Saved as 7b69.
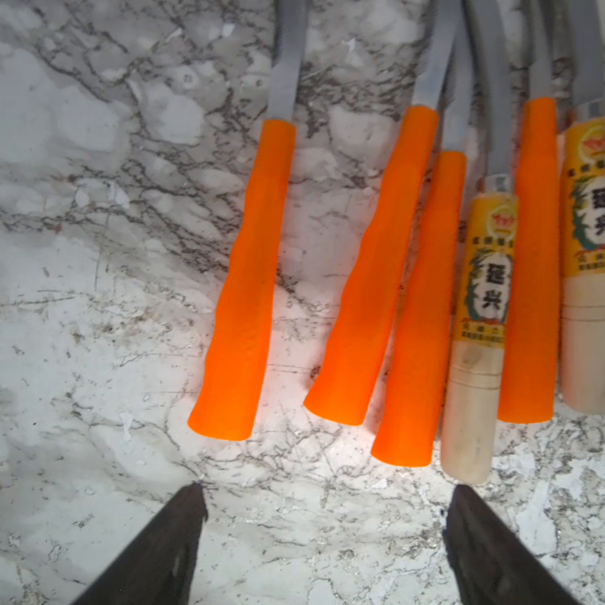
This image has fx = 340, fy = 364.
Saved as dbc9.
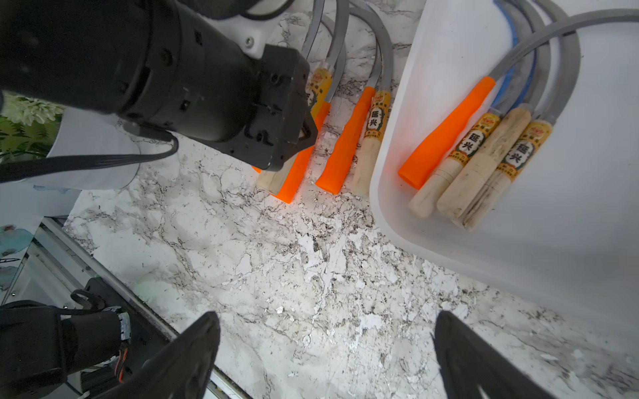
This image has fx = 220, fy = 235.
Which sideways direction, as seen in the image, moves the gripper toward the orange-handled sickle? right
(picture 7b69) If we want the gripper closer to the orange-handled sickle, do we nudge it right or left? right
